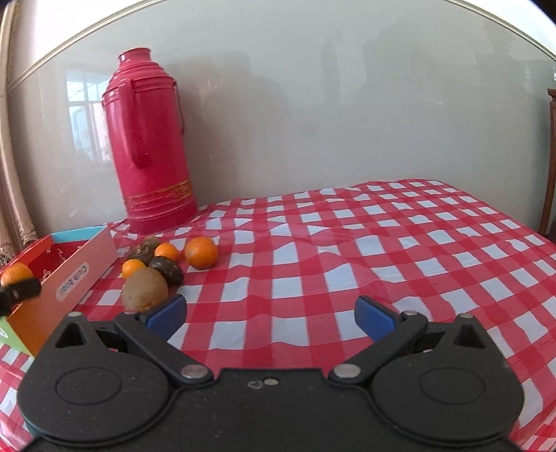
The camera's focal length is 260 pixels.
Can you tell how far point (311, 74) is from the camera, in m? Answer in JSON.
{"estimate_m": 0.469}
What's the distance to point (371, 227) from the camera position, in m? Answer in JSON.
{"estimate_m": 0.347}
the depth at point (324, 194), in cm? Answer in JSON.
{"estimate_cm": 51.7}
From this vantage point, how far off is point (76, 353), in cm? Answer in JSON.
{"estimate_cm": 5.2}
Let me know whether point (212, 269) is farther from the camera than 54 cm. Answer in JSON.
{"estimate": false}
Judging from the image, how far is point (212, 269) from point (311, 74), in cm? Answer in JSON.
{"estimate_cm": 44.3}
